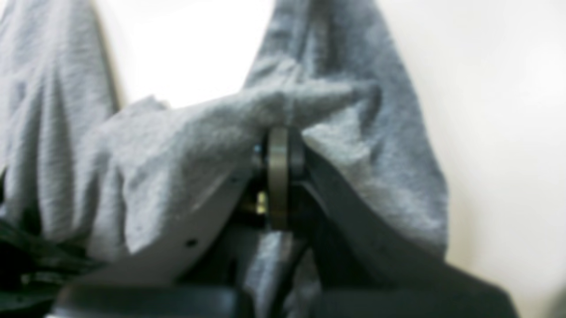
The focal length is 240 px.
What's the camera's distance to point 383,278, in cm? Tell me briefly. Point 383,278 appears at a camera distance of 4.9 cm.
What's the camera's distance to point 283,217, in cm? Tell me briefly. Point 283,217 appears at a camera distance of 9.7 cm.
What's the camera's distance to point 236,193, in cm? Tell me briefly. Point 236,193 appears at a camera distance of 7.8 cm.
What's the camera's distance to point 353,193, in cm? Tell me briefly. Point 353,193 appears at a camera distance of 7.7 cm.
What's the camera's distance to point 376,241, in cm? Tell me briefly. Point 376,241 appears at a camera distance of 5.8 cm.
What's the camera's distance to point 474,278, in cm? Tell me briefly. Point 474,278 appears at a camera distance of 4.9 cm.
